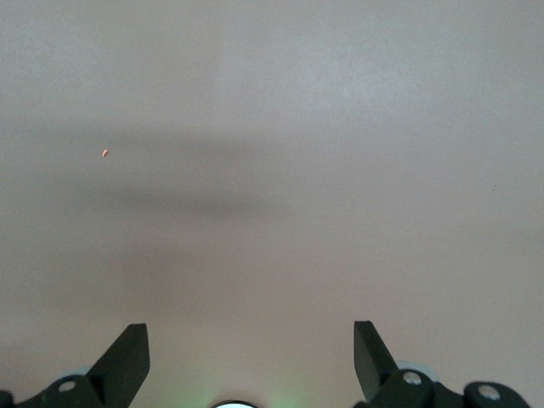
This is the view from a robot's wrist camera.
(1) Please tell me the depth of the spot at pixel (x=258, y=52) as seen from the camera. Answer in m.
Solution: 0.53 metres
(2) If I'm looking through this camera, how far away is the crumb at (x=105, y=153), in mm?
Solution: 577 millimetres
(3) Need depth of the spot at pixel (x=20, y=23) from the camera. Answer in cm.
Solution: 53 centimetres
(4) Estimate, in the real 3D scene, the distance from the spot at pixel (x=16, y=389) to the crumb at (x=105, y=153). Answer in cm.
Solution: 54 centimetres
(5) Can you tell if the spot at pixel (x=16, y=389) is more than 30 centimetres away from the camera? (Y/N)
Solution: Y
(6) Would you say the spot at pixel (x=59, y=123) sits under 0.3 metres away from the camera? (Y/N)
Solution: N
